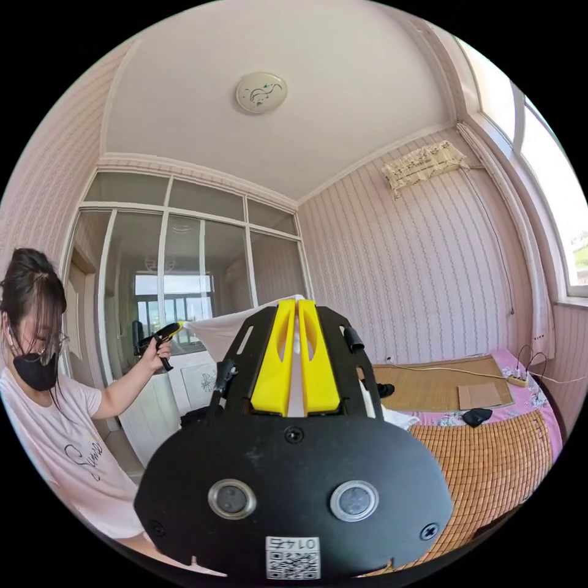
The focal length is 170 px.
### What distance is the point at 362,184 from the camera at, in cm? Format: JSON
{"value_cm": 173}

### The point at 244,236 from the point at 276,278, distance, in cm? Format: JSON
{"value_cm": 66}

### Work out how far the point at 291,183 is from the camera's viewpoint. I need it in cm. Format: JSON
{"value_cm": 203}

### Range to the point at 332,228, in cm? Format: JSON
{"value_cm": 213}

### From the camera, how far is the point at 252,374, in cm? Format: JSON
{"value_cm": 7}

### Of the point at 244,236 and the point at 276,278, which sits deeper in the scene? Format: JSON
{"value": "point at 276,278"}

